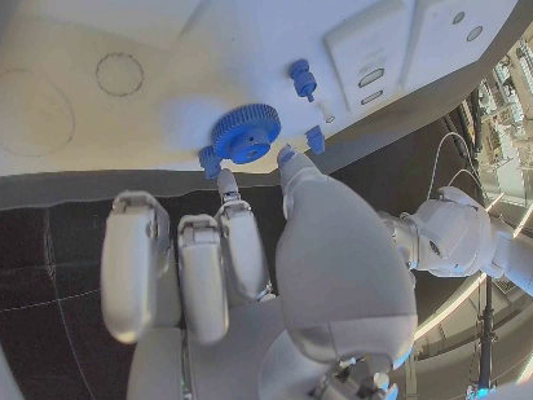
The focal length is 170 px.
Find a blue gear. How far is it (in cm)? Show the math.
Pixel: (243, 135)
Opposite edges: (212, 145), (279, 123)
Span in the image = sqrt((279 - 212)**2 + (145 - 123)**2) = 71 px
Real span ~ 5.6 cm
Depth = focal length * real span / span in the image = 170 * 5.6 / 71 = 13.4 cm
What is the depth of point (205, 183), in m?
0.233
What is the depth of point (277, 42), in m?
0.078
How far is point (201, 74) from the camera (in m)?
0.078
